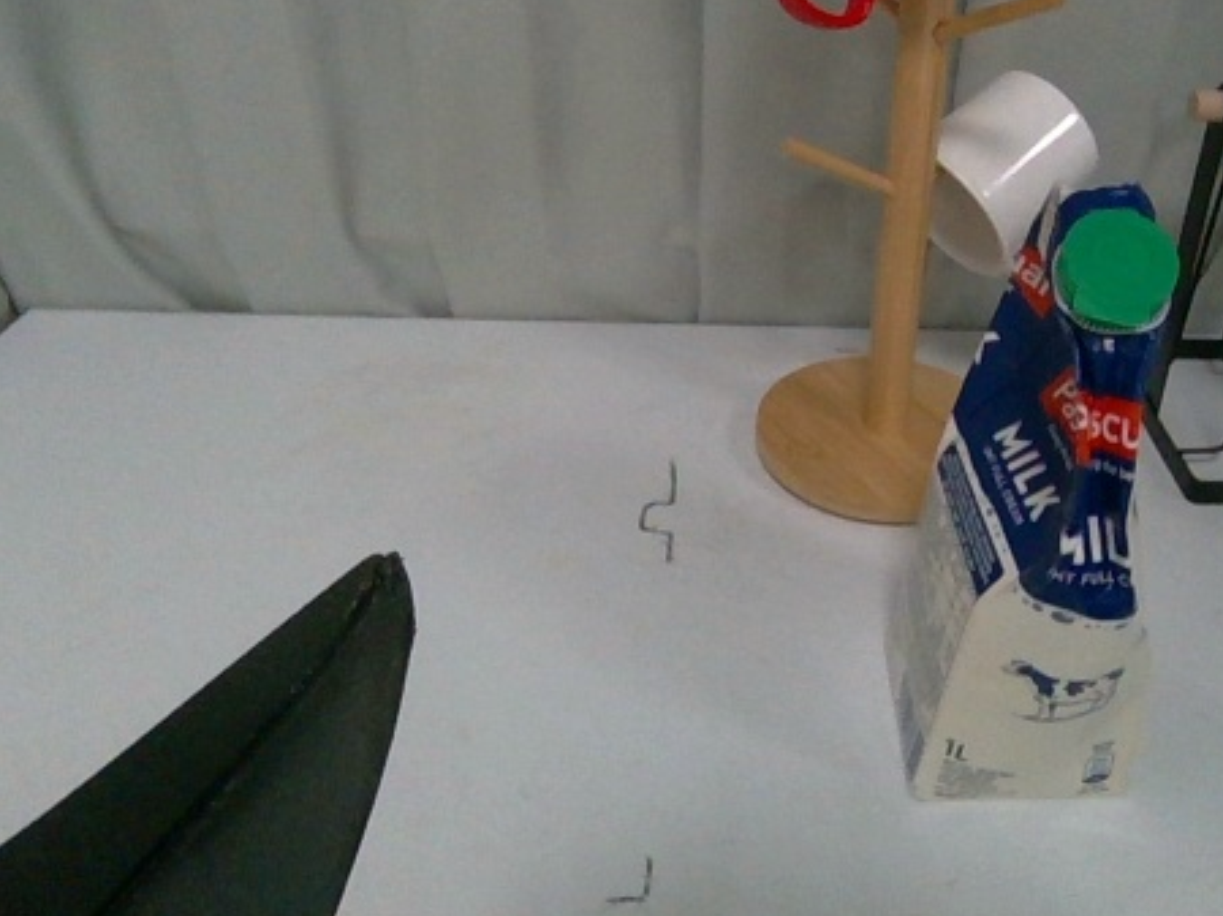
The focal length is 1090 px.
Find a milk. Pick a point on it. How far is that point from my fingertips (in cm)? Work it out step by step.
Where the fingertips would meet: pixel (832, 567), depth ≈ 10.2 cm
Milk: pixel (1039, 509), depth ≈ 32.4 cm
Forward = object depth - fingertip depth = 32.4 - 10.2 = 22.2 cm
Right of the fingertips ≈ 8.1 cm
Down from the fingertips ≈ 3.0 cm
Distance = √(forward² + right² + down²) = √(22.2² + 8.1² + 3.0²) = 23.8 cm
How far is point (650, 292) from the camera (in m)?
0.624
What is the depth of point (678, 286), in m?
0.621
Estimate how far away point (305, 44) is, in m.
0.526
